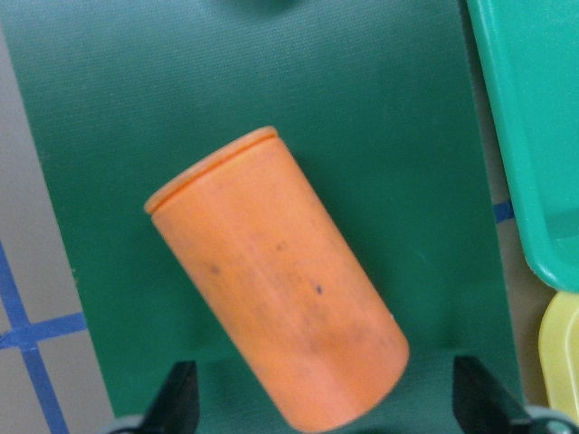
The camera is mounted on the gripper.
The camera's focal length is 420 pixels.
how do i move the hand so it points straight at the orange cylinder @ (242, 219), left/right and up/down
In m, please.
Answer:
left 0.025; up 0.062
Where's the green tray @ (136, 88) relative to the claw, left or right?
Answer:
left
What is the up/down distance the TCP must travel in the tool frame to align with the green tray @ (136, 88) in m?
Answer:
up 0.102
